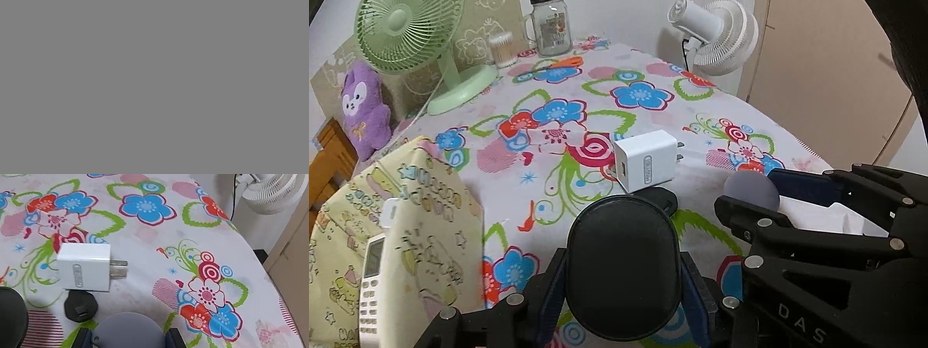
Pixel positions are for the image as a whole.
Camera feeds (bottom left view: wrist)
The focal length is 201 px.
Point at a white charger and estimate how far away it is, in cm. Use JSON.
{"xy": [86, 272], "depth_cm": 16.8}
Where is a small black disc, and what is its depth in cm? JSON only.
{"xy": [80, 309], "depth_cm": 17.2}
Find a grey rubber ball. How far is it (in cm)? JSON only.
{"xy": [132, 343], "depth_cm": 11.1}
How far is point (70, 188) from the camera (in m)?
0.31
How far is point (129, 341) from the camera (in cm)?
11.2
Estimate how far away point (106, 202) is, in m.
0.28
